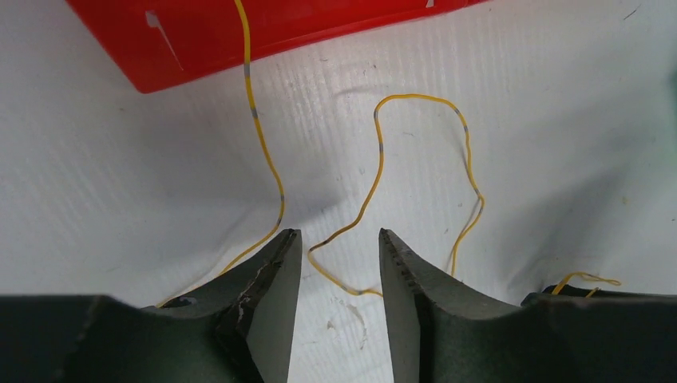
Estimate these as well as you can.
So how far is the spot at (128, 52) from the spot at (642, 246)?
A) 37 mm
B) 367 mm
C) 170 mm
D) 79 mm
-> B)
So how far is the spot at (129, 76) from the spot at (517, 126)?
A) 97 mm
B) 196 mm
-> B)
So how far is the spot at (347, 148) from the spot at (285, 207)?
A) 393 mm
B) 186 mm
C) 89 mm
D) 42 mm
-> D)
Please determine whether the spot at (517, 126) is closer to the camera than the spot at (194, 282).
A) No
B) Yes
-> A)
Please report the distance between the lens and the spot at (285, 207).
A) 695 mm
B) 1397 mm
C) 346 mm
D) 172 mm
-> D)
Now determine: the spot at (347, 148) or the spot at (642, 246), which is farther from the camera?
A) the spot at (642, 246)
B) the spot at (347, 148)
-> A)
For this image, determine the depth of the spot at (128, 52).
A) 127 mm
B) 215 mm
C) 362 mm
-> A)
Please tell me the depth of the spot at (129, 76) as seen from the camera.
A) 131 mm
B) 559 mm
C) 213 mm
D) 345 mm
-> A)
